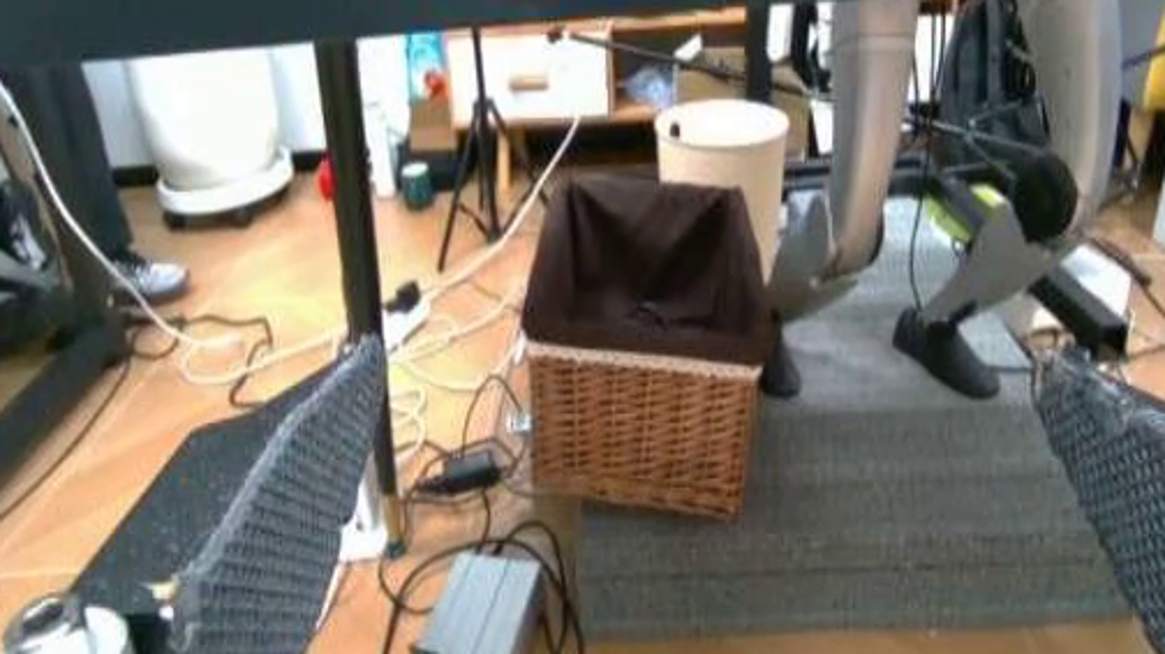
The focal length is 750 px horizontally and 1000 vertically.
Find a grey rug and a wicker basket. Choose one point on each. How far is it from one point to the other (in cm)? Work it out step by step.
Grey rug: pixel (907, 504), depth ≈ 105.8 cm
Wicker basket: pixel (629, 428), depth ≈ 101.2 cm
Difference across the image ≈ 40.1 cm
Depth difference = 105.8 - 101.2 = 4.6 cm
Distance = √(difference across the image² + depth difference²) = √(40.1² + 4.6²) = 40.4 cm
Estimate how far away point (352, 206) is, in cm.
93.8
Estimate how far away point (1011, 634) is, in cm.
102.6
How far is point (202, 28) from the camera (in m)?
0.176
